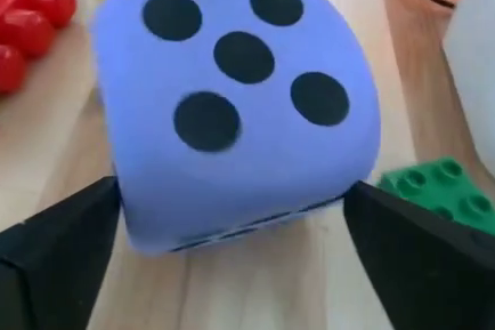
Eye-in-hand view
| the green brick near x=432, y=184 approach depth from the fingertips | 3.6 cm |
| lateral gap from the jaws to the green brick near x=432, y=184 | 8.3 cm right |
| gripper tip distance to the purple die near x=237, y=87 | 3.2 cm |
